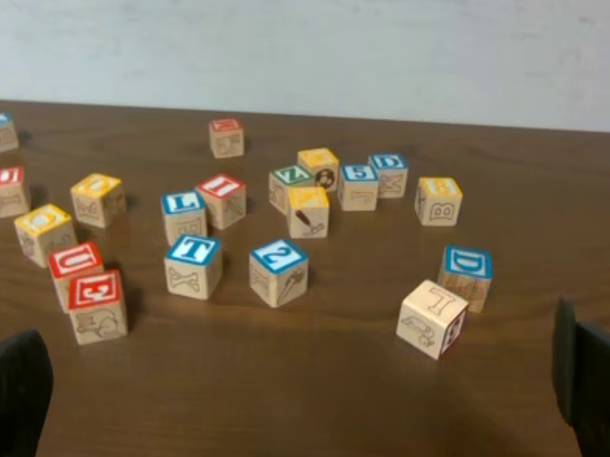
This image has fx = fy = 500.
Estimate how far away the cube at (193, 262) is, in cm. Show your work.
True span ≈ 4.1 cm
Edges: (188, 295), (198, 236)
Span in the image = √((198 − 188)² + (295 − 236)²) = 60 px
Distance from the camera = focal length × true span / span in the image = 500 × 4.1 / 60 = 34.2 cm
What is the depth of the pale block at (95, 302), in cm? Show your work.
True span ≈ 4.0 cm
Edges: (91, 276), (103, 340)
Span in the image = √((103 − 91)² + (340 − 276)²) = 65 px
Distance from the camera = focal length × true span / span in the image = 500 × 4.0 / 65 = 30.8 cm
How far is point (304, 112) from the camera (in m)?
0.62
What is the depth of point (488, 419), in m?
0.27
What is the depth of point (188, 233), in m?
0.39
